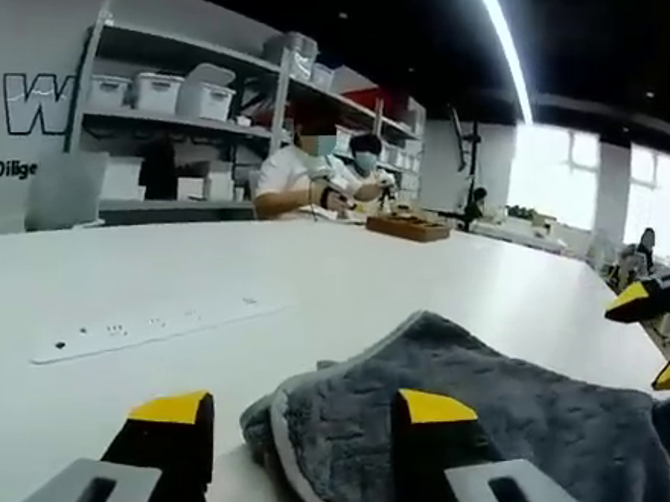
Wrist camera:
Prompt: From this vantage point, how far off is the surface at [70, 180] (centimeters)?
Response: 113.5 cm.

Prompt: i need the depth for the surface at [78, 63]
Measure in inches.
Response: 57.4 in.

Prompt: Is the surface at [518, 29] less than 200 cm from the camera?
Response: No.

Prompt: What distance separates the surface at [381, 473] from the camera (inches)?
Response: 5.3 in.

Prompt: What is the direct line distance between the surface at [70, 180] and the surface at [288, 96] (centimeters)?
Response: 226.8 cm.

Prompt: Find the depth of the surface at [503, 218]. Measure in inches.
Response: 124.5 in.

